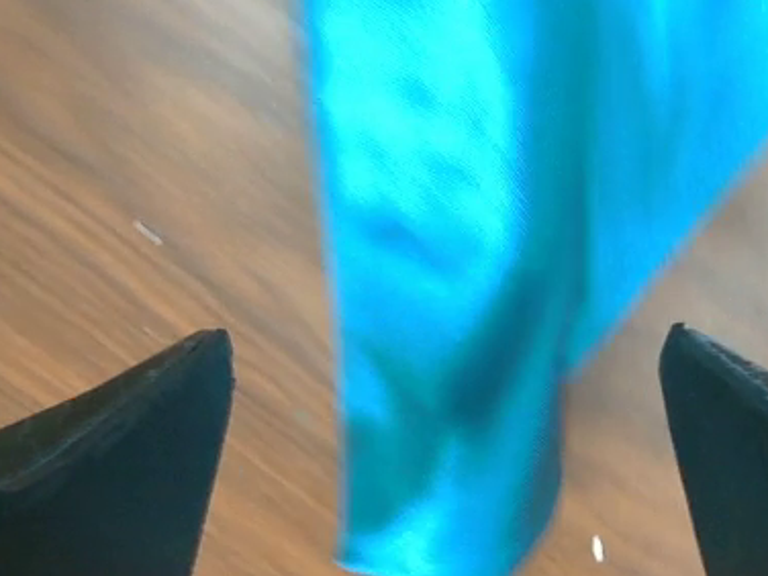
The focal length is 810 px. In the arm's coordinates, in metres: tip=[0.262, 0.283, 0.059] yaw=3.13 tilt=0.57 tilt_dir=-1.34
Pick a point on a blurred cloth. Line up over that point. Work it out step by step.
Blurred cloth: pixel (497, 115)
Going straight down, the gripper lands at: (470, 276)
Offset right in the picture: about 0.006 m
Offset up in the picture: about 0.036 m
Picture right, in the arm's axes = (cos(yaw), sin(yaw)) = (cos(3.13), sin(3.13)) = (-1.000, 0.012)
Picture up, in the arm's axes = (-sin(yaw), cos(yaw)) = (-0.012, -1.000)
Move = offset right * picture right + offset up * picture up = 0.006 * (-1.000, 0.012) + 0.036 * (-0.012, -1.000) = (-0.006, -0.036) m
Goal = tip + move = (0.262, 0.283) + (-0.006, -0.036) = (0.256, 0.247) m
Length of the move = sqrt((-0.006)^2 + (-0.036)^2) = 0.036 m
Lined up to begin with (within 0.02 m)? 0.036 >= 0.02, so no
